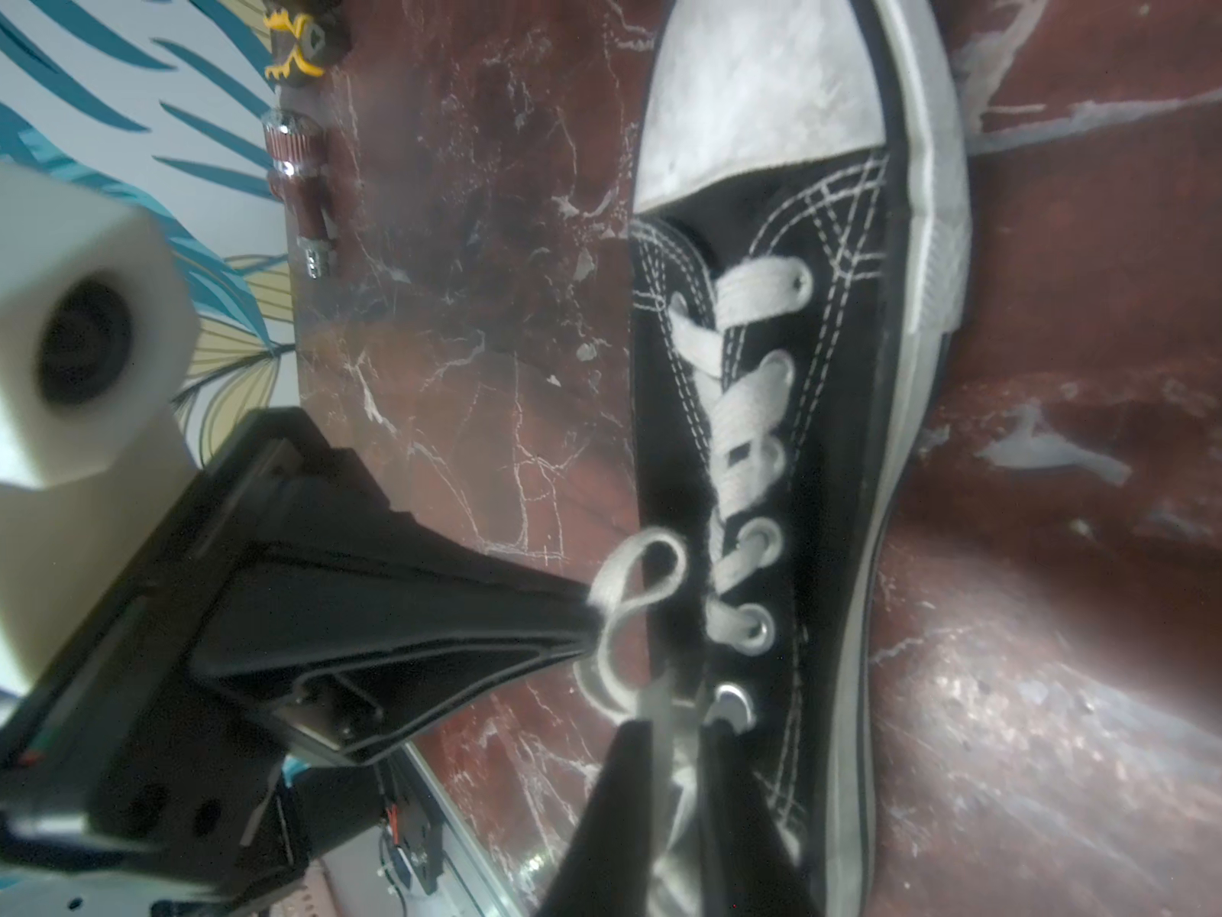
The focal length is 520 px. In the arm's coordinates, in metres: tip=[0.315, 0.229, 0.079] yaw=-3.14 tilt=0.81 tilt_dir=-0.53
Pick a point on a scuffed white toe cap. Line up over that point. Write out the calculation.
Scuffed white toe cap: at (763, 90)
Going straight down, the gripper lands at: (730, 705)
Gap right in the image ≈ 0.003 m
Gap up in the image ≈ 0.115 m
Image right, in the arm's axes = (cos(yaw), sin(yaw)) = (cos(-3.14), sin(-3.14)) = (-1.000, -0.002)
Image up, in the arm's axes = (-sin(yaw), cos(yaw)) = (0.002, -1.000)
Move = gap right × image right + gap up × image up = 0.003 × (-1.000, -0.002) + 0.115 × (0.002, -1.000) = (-0.003, -0.115) m
Goal = tip + move = (0.315, 0.229) + (-0.003, -0.115) = (0.312, 0.114) m
Length of the move = √((-0.003)² + (-0.115)²) = 0.115 m
Lined up before the move (within 0.02 m)? 0.115 ≥ 0.02, so no
